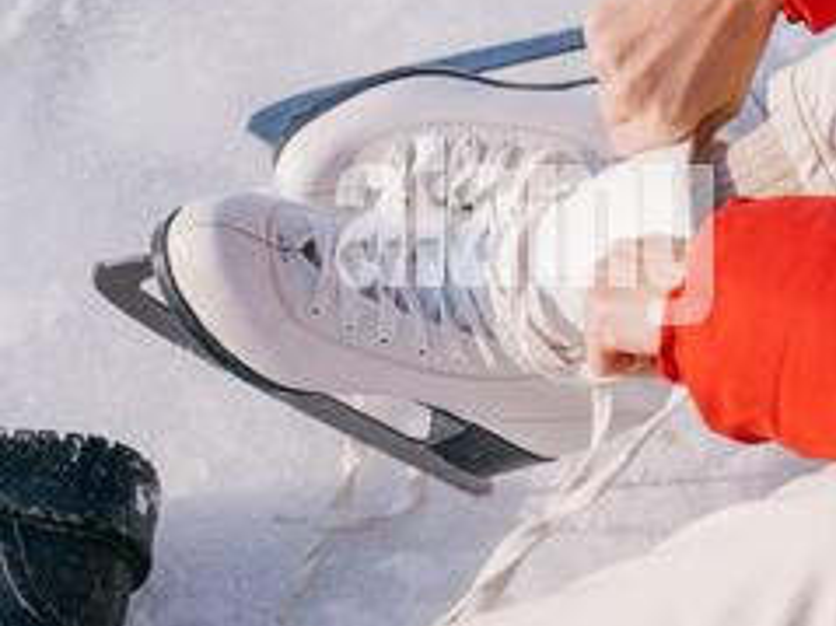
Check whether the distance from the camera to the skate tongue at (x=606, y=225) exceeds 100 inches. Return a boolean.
false
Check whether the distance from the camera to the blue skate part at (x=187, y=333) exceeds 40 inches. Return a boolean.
true
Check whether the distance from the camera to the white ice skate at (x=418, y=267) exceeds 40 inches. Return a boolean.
true
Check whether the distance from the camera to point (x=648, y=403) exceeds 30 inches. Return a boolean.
true
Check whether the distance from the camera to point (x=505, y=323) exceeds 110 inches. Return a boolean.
false
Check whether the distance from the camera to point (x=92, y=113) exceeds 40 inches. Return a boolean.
true
